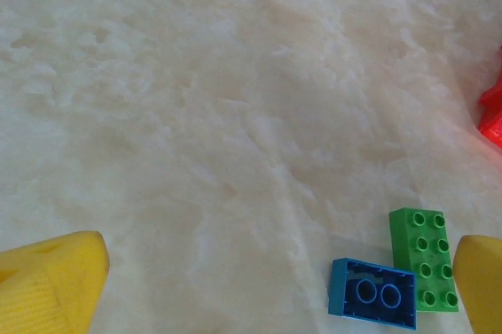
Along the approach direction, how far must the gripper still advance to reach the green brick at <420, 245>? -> 10.1 cm ahead.
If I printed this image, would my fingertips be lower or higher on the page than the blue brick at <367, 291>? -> The fingertips are higher in the image.
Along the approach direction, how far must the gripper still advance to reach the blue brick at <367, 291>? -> 7.3 cm ahead.
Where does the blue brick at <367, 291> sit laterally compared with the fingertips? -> Maybe 5.2 cm to the right.
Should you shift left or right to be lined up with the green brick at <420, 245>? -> The green brick at <420, 245>? right.
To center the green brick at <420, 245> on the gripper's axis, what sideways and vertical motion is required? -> It's 9.2 cm to the right and 10.0 cm down.
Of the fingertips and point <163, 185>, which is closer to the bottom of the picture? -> The fingertips are nearer the bottom of the picture than point <163, 185>.
